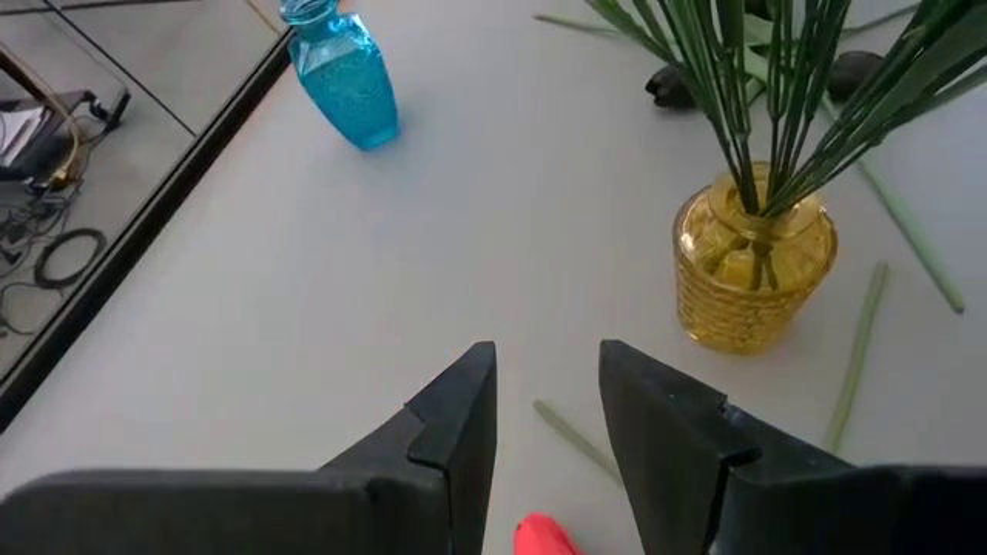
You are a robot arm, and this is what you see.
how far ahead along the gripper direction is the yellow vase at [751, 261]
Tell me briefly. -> Something like 12.4 cm.
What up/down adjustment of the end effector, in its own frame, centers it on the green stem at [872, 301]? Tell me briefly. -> Go 5.3 cm down.
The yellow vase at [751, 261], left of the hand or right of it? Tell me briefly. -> The answer is right.
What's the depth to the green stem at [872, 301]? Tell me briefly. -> Depth: 28.9 cm.
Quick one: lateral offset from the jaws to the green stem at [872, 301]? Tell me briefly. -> 20.8 cm to the right or so.
